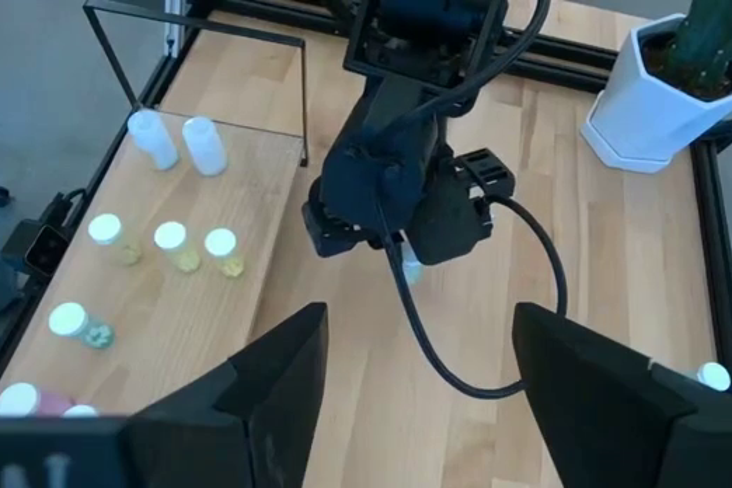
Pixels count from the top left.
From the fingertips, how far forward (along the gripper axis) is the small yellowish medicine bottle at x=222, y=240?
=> The remaining forward travel before the fingers are even with the small yellowish medicine bottle at x=222, y=240 is 27.6 centimeters.
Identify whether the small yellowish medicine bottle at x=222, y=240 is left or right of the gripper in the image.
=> To line up with the small yellowish medicine bottle at x=222, y=240, the gripper must shift left.
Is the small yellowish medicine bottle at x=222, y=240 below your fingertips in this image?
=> No.
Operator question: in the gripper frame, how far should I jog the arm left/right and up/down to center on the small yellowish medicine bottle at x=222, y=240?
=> To line the gripper up with the small yellowish medicine bottle at x=222, y=240 in its own frame, it should move 14.1 centimeters left and 7.5 centimeters down.
